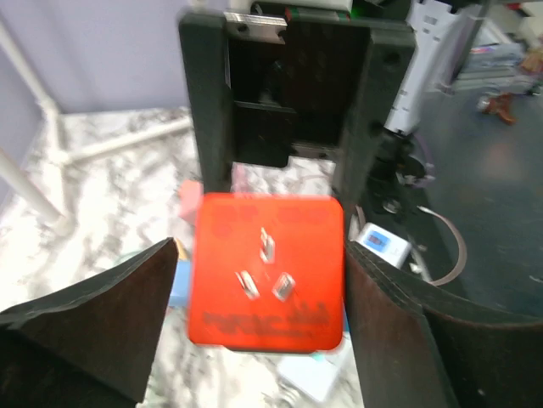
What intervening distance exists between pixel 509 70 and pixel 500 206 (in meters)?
0.483

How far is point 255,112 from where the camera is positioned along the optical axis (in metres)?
0.194

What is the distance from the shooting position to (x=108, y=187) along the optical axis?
2.305 feet

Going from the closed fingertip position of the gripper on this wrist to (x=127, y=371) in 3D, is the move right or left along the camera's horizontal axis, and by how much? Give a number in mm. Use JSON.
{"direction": "left", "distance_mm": 38}

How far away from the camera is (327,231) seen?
0.434ft

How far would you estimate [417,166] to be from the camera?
0.700 meters

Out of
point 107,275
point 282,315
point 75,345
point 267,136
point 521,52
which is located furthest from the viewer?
point 521,52

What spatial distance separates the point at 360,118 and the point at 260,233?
79 mm

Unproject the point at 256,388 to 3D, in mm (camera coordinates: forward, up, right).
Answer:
(479, -261, -25)

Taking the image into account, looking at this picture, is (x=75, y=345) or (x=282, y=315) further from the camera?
(x=282, y=315)

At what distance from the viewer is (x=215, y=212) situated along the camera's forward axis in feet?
0.450

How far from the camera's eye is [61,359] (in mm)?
68

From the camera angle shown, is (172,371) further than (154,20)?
No

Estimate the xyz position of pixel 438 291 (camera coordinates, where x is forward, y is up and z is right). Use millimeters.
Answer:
(89, -22, 45)

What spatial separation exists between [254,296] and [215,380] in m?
0.430

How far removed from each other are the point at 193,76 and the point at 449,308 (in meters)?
0.145

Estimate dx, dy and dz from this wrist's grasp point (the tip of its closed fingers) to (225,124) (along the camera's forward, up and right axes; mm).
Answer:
(25, 62, -19)

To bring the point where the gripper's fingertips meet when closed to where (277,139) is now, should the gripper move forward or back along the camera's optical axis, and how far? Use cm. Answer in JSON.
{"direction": "forward", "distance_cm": 5.9}

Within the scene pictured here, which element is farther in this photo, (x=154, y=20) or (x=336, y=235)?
(x=154, y=20)

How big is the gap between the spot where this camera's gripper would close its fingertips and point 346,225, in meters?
0.051

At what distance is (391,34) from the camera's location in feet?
0.480

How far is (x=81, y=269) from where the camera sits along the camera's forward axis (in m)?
0.594

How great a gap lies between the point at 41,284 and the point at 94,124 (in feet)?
1.377

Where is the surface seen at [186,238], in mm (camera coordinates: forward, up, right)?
(628, -57, -165)

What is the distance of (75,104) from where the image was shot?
2.788 ft

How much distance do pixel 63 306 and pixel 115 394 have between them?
3.3cm

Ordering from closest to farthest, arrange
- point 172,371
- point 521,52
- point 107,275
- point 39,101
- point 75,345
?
point 75,345
point 107,275
point 172,371
point 39,101
point 521,52
